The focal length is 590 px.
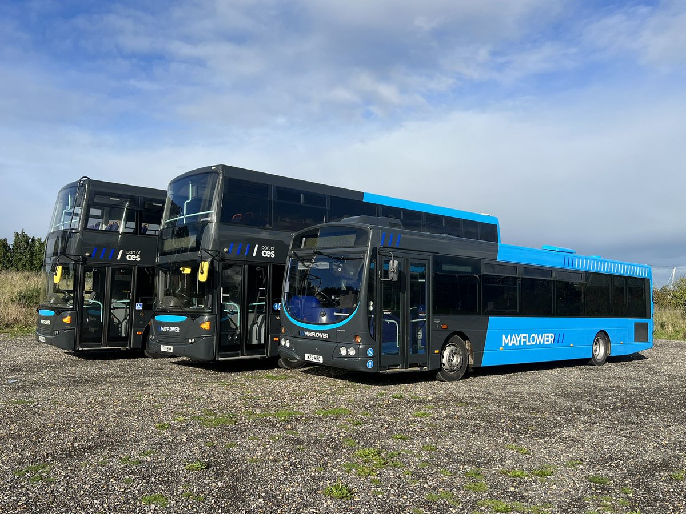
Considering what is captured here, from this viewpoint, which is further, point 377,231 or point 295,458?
point 377,231

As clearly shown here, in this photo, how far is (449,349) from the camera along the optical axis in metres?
11.9

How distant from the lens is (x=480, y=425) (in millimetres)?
7785

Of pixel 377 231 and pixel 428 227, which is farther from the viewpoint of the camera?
pixel 428 227

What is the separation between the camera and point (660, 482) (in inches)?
219

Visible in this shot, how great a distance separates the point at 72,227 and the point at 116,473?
10179 millimetres

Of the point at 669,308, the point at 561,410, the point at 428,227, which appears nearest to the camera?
the point at 561,410

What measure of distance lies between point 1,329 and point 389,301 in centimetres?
1685

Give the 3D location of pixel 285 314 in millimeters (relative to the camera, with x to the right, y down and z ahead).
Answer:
(-1141, 1141, 11625)

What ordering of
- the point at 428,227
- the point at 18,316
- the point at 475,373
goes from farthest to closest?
the point at 18,316
the point at 428,227
the point at 475,373

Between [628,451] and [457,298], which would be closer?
[628,451]

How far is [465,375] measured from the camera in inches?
507

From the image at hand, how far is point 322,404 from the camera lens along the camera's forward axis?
29.8 feet

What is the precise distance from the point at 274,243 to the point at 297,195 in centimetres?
135

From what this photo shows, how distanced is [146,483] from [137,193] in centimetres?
1101

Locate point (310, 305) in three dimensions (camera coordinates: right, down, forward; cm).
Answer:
(-62, 92, 1105)

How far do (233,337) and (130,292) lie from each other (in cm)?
373

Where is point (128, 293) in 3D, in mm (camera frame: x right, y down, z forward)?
(-5317, 913, 14500)

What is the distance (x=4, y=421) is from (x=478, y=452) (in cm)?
591

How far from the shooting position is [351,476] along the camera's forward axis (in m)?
5.52

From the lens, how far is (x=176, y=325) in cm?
1242

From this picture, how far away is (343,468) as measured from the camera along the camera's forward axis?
5750mm

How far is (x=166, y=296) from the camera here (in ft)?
42.5
